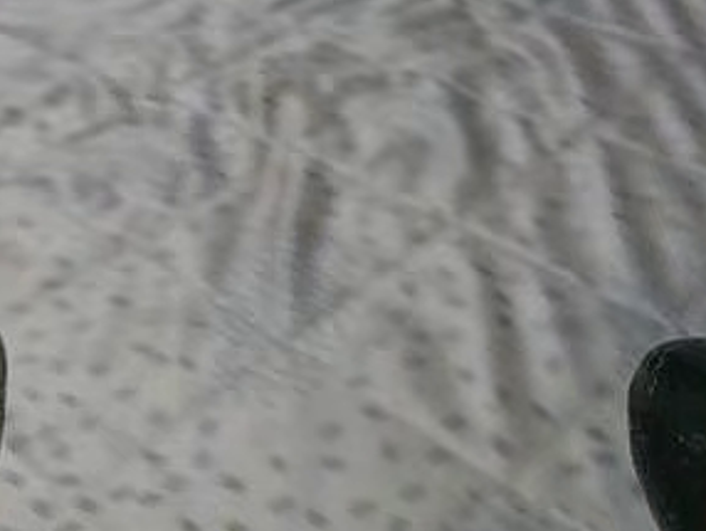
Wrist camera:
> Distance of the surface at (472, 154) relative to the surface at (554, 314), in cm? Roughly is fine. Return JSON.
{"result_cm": 11}
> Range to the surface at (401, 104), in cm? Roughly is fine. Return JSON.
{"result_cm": 51}
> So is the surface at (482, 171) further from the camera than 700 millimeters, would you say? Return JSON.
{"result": false}
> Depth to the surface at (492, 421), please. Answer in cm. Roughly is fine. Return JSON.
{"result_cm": 34}
